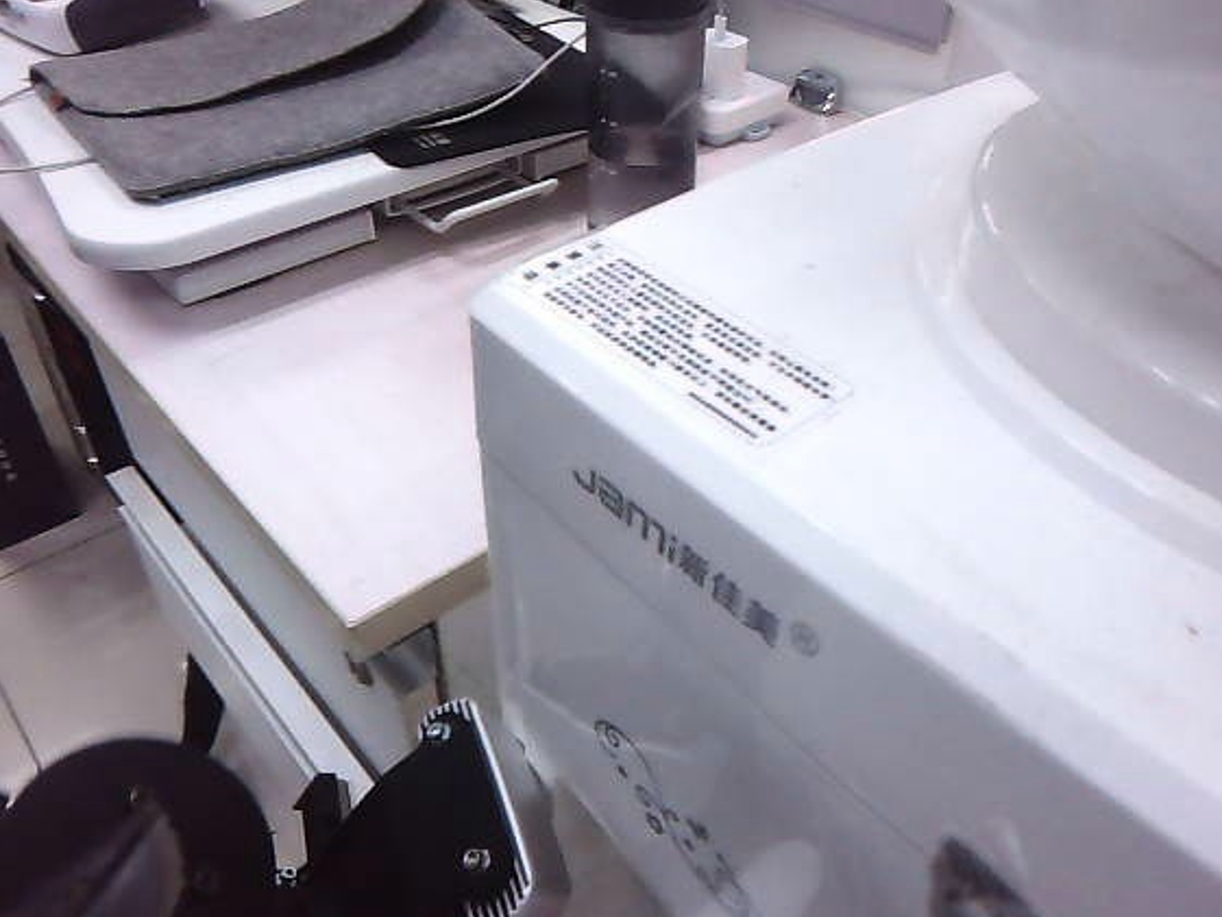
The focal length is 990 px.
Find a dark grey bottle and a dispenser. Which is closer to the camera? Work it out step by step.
Dark grey bottle: pixel (643, 72), depth: about 56.7 cm
Dispenser: pixel (846, 497), depth: about 17.2 cm
Compare the depths: 17.2 < 56.7
Answer: dispenser
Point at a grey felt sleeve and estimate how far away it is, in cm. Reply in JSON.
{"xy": [279, 62], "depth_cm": 67.7}
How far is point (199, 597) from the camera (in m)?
0.66
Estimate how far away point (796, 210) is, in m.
0.25
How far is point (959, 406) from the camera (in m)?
0.19
